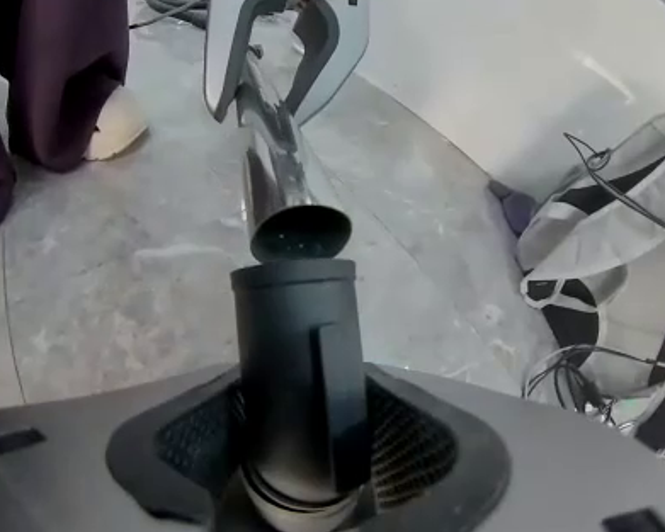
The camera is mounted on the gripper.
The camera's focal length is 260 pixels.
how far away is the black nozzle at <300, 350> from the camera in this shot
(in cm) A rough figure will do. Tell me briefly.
Estimated at 8 cm.
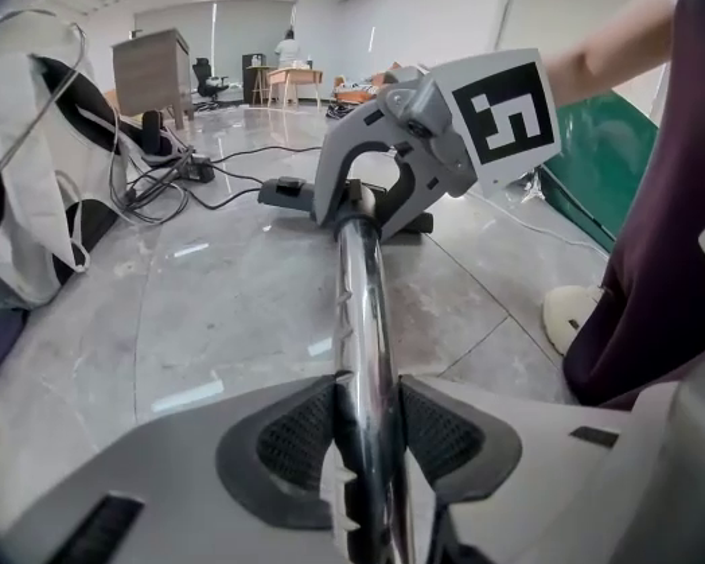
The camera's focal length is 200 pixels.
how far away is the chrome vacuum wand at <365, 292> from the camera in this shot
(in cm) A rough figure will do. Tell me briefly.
Estimated at 12 cm.
